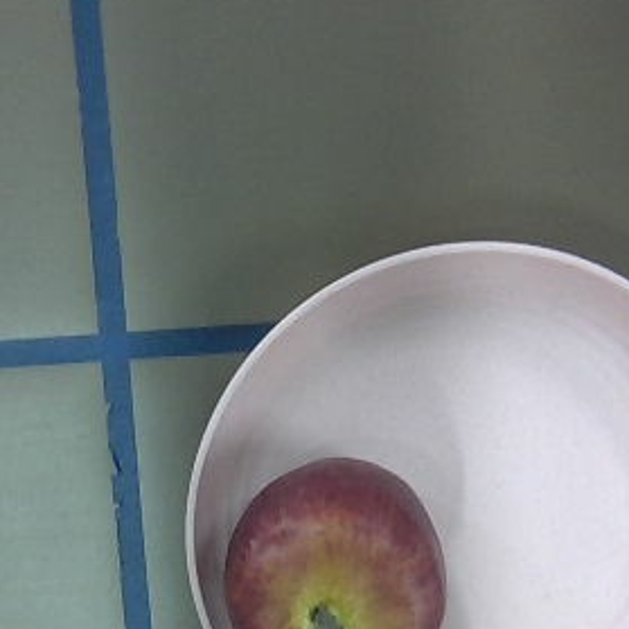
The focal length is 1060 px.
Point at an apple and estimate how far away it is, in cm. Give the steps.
Pixel: (334, 589)
Opposite edges: (224, 579), (445, 579)
Span in pixels = 445 - 224 = 221 px
Real span ≈ 6.8 cm
Depth = focal length × real span / span in pixels = 1060 × 6.8 / 221 = 32.6 cm
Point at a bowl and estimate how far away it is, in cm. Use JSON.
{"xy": [560, 424], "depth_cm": 37.9}
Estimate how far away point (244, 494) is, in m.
0.376
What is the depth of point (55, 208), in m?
0.363
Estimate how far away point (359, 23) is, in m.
0.351
